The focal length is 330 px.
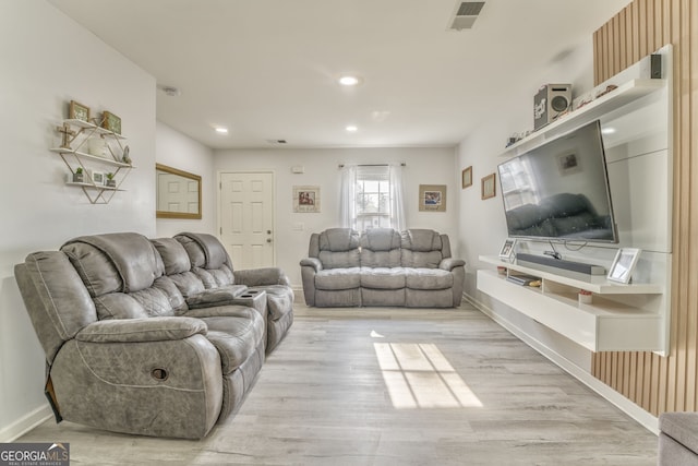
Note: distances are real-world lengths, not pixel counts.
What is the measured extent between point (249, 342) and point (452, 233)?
13.3 ft

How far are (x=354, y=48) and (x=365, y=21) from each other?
0.31 meters

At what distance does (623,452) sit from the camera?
62.2 inches

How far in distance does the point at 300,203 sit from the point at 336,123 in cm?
173

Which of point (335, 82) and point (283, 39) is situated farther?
point (335, 82)

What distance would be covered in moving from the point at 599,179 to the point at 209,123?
13.1ft

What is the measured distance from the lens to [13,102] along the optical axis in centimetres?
170

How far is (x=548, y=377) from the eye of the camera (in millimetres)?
2361

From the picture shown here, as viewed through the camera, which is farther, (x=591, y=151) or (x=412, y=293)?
(x=412, y=293)

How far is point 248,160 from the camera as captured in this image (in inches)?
213

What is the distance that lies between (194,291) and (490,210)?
3228mm

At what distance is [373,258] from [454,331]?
184 centimetres

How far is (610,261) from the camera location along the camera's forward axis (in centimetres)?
197

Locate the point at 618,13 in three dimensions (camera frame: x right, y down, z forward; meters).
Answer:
(1.61, -1.31, 1.95)

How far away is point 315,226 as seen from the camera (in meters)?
5.40

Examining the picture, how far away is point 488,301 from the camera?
4.00 metres

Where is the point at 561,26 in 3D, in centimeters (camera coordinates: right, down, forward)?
(136, -132, 209)

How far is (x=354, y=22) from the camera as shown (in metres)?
2.03

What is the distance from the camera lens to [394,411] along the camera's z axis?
1.93 meters

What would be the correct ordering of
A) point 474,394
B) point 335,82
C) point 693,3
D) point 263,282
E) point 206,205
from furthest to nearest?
point 206,205 → point 263,282 → point 335,82 → point 474,394 → point 693,3

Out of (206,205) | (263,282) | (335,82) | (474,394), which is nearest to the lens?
(474,394)

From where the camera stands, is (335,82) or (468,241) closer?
(335,82)

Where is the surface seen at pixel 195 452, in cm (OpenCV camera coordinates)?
(-74, 106, 158)
